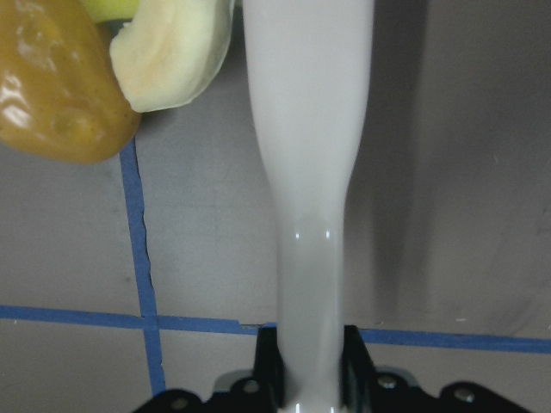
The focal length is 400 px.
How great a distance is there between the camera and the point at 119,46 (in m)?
0.146

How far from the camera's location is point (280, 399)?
132mm

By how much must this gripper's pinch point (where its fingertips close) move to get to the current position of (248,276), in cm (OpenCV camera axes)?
(-2.9, -2.0, 6.1)

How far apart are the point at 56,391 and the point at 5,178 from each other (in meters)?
0.150

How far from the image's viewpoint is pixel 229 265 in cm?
21.9

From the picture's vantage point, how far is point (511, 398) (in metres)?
0.232

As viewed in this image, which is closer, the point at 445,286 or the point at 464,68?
the point at 464,68

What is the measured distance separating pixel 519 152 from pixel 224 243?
15.1 cm

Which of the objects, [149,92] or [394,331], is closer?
[149,92]

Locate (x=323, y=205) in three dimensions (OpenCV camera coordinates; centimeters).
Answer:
(1.3, 0.0, 12.5)

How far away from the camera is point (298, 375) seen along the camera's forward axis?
13.1 centimetres

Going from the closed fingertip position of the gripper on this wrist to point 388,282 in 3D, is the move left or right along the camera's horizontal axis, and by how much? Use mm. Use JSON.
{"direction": "right", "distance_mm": 47}

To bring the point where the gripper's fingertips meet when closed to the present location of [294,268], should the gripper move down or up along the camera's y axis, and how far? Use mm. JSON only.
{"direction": "up", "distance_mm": 39}

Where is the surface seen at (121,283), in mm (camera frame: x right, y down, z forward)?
(-92, 46, 230)

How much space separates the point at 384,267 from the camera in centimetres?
21.1

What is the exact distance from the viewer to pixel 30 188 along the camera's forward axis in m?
0.215

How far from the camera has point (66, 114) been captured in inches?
5.90

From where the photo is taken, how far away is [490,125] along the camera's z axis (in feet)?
0.593

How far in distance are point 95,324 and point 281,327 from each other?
163 millimetres

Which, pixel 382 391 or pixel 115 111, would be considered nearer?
pixel 382 391

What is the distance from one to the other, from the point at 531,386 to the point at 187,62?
0.252m

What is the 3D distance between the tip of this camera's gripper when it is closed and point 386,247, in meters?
0.075

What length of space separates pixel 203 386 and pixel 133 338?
5.4cm

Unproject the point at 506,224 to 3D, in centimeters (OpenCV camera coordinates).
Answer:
(11.2, 1.0, 19.6)

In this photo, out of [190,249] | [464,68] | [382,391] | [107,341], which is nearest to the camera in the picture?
[382,391]

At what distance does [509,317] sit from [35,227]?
10.44 inches

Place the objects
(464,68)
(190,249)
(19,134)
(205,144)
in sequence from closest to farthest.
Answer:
1. (19,134)
2. (464,68)
3. (205,144)
4. (190,249)
